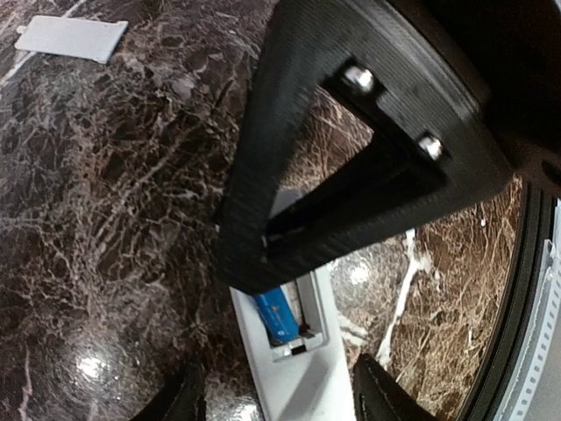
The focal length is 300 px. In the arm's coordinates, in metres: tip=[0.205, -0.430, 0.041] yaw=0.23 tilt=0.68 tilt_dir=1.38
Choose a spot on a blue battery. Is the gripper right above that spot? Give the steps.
Blue battery: pixel (275, 311)
Spot straight below the gripper: (274, 365)
Error right in the image ~ 0.000 m
Error up in the image ~ 0.021 m
Image right, in the arm's axes = (cos(yaw), sin(yaw)) = (cos(0.23), sin(0.23)) = (0.974, 0.228)
Image up, in the arm's axes = (-sin(yaw), cos(yaw)) = (-0.228, 0.974)
Move = error right * image right + error up * image up = 0.000 * (0.974, 0.228) + 0.021 * (-0.228, 0.974) = (-0.005, 0.020) m
Target = tip + move = (0.205, -0.430) + (-0.005, 0.020) = (0.200, -0.410) m
Length of the move = sqrt((-0.005)**2 + 0.020**2) = 0.021 m
Lined up (within 0.02 m)? 0.021 >= 0.02, so no
